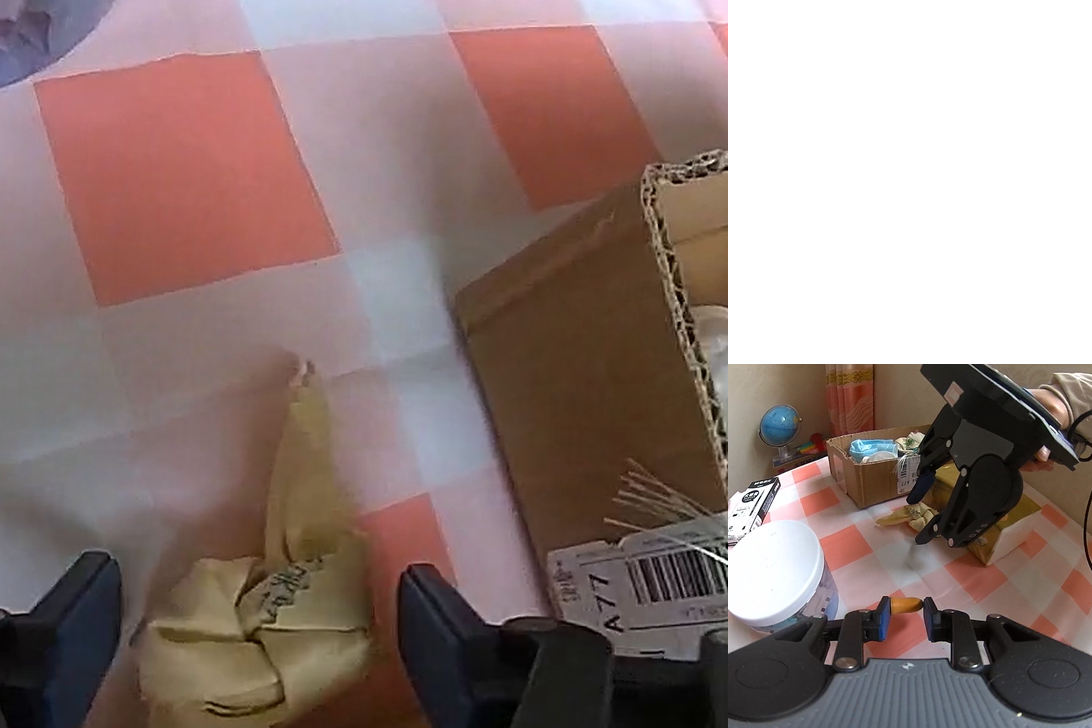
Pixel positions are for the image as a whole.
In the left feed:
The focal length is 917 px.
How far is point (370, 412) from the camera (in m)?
0.195
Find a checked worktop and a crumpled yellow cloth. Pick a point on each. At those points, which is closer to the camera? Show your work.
Checked worktop: pixel (169, 191), depth ≈ 19.4 cm
Crumpled yellow cloth: pixel (262, 636), depth ≈ 15.0 cm
Depths: 15.0 < 19.4
Closer: crumpled yellow cloth
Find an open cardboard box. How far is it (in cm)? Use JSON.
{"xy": [588, 361], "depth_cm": 16.1}
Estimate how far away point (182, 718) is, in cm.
14.4
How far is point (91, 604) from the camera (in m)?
0.121
